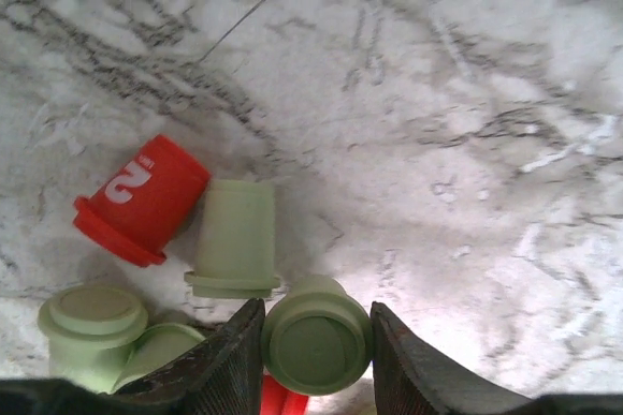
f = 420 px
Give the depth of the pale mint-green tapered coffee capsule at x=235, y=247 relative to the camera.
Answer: around 14.7 cm
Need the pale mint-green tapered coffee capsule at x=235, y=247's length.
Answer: around 4.2 cm
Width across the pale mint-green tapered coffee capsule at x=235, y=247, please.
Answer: around 2.7 cm
